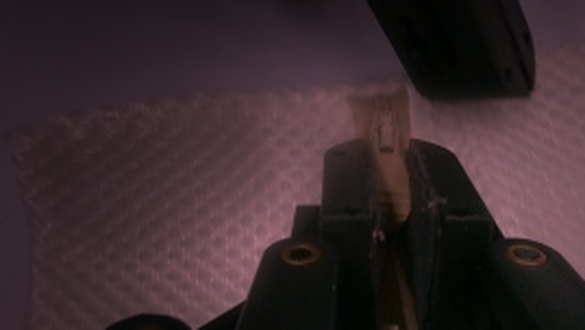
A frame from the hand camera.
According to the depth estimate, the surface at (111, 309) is 0.11 meters from the camera.
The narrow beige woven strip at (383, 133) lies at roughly 0.10 meters from the camera.
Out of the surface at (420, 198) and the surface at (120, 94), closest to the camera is the surface at (420, 198).
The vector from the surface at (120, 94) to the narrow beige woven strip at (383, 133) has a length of 0.08 meters.
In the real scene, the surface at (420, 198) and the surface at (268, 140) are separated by 0.05 meters, point to point.
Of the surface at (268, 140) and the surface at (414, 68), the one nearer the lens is the surface at (414, 68).
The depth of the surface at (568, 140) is 0.11 meters.
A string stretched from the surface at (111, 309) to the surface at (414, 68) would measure 0.09 meters.
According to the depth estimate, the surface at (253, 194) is 0.12 meters from the camera.
